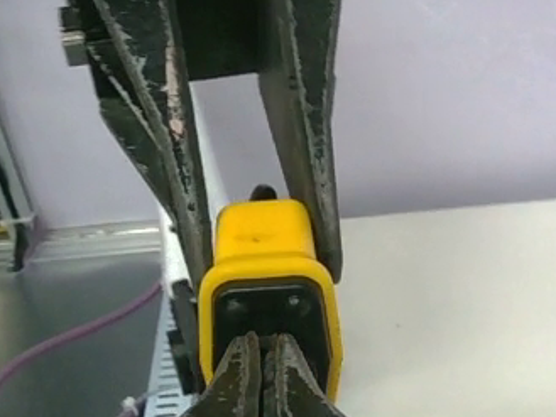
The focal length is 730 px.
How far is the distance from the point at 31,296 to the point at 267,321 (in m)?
0.633

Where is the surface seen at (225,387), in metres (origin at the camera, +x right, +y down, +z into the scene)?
(-0.008, 0.027, 0.109)

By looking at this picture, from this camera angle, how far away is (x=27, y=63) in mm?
728

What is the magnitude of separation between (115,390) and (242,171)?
0.216 m

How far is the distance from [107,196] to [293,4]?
2.204 ft

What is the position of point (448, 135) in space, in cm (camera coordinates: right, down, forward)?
(18.0, -7.5, 77.9)

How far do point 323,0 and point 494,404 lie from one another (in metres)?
0.462

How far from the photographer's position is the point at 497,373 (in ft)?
1.912

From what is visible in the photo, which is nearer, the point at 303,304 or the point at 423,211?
the point at 303,304

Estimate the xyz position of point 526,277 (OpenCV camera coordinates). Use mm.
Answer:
(231, 65, 678)

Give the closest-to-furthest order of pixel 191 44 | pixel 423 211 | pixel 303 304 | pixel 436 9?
pixel 303 304 → pixel 191 44 → pixel 436 9 → pixel 423 211

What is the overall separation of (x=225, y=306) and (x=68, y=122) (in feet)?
2.145

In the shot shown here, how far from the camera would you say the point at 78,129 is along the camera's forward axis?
76.6 centimetres

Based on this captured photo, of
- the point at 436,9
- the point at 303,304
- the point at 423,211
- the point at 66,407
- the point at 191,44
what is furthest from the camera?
the point at 423,211

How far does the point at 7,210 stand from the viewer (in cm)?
78.4

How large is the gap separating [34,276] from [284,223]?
65.1 cm

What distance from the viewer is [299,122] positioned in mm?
174

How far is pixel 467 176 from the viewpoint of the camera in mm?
807

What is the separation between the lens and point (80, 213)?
0.822 meters

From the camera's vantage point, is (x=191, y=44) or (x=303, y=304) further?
(x=191, y=44)

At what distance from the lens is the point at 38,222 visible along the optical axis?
0.819 m

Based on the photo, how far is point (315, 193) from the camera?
0.576 ft

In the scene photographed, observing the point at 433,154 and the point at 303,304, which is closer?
the point at 303,304
